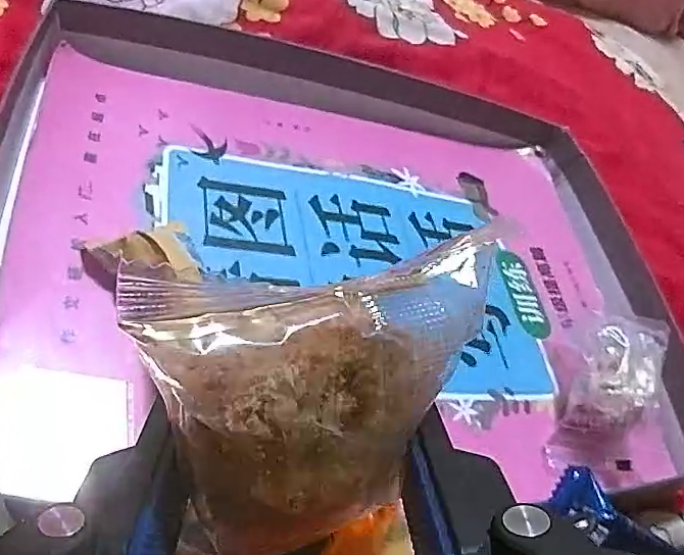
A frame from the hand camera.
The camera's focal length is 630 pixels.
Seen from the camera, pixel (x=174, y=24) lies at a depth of 0.274 m.
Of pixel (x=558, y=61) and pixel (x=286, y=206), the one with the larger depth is pixel (x=558, y=61).
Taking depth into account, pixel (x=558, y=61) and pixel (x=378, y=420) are 0.490 m apart.
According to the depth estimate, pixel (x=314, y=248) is 0.257 m from the camera.
